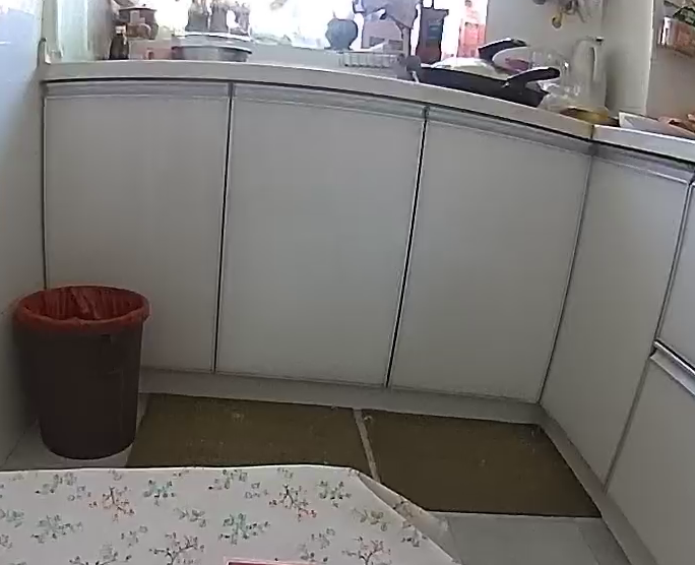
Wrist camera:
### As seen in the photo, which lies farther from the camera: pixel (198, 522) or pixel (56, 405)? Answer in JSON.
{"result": "pixel (56, 405)"}

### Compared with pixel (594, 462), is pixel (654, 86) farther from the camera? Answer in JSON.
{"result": true}

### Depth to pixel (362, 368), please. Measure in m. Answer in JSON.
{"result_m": 1.46}

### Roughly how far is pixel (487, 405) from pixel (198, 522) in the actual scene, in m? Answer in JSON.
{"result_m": 1.06}

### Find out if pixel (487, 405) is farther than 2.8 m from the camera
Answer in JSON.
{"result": false}

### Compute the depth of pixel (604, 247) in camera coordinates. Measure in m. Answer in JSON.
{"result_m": 1.31}

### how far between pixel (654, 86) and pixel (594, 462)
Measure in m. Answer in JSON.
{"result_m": 1.06}

